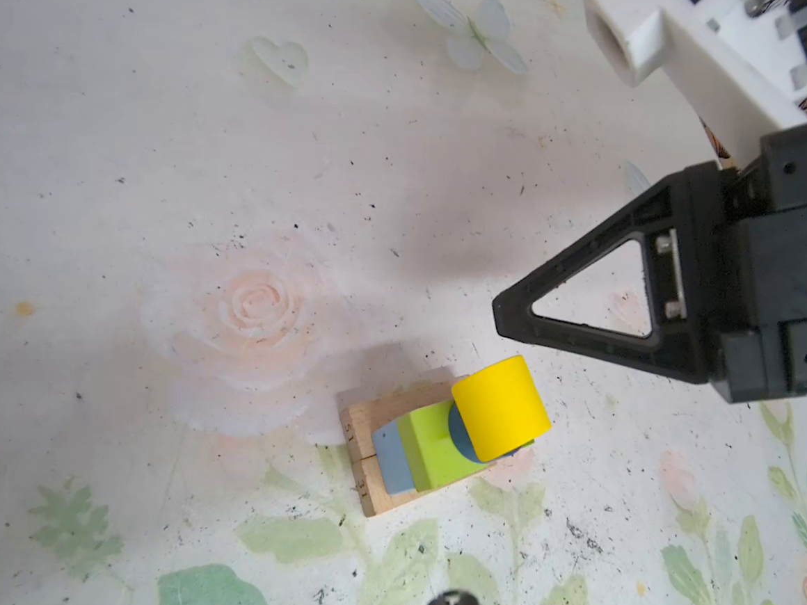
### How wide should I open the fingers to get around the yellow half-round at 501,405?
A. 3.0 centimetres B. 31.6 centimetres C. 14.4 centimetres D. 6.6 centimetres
A

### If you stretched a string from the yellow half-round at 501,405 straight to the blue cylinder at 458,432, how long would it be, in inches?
1.0 inches

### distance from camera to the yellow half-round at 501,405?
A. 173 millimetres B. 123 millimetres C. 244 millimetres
A

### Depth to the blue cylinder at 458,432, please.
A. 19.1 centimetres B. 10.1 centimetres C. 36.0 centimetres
A

